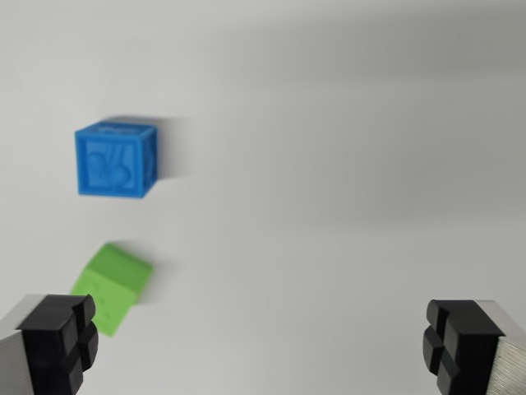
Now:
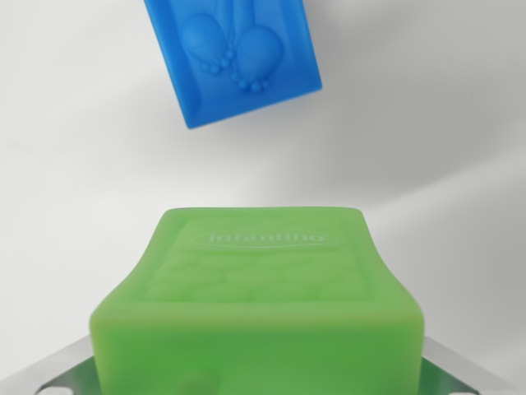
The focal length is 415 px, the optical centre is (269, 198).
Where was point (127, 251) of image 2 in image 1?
[36, 229]
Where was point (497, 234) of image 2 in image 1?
[231, 281]
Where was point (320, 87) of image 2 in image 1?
[143, 197]
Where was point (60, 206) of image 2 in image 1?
[7, 195]
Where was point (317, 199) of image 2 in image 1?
[146, 236]
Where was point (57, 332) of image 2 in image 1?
out of view
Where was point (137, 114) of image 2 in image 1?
[64, 165]
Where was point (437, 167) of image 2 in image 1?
[209, 240]
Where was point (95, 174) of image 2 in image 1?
[32, 186]
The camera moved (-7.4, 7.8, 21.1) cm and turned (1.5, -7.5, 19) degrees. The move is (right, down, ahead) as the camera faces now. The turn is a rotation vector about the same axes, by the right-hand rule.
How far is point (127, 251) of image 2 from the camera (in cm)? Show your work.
In image 1: (36, 229)
Lens distortion: small
With the camera's turn undone = (36, 229) rotated by (-1.5, 7.5, -19) degrees = (124, 299)
Parallax in y = 299 - 251 = 48 px
Pixels from centre = 299 - 198 = 101 px
Depth = (focal length * move down - pixels from centre * move ahead) / parallax = (415 * 7.8 - 101 * 21.1) / 48 = (3237 - 2131.1) / 48 = 1105.9 / 48 = 23.0 cm
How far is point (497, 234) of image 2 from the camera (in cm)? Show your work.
In image 1: (231, 281)
Lens distortion: small
With the camera's turn undone = (231, 281) rotated by (-1.5, 7.5, -19) degrees = (315, 291)
Parallax in x = 315 - 497 = -182 px
Pixels from centre = 315 - 269 = 46 px
Depth = (focal length * move right - pixels from centre * move ahead) / parallax = (415 * (-7.4) - 46 * 21.1) / (-182) = (-3071 - 970.6) / (-182) = -4041.6 / (-182) = 22.2 cm
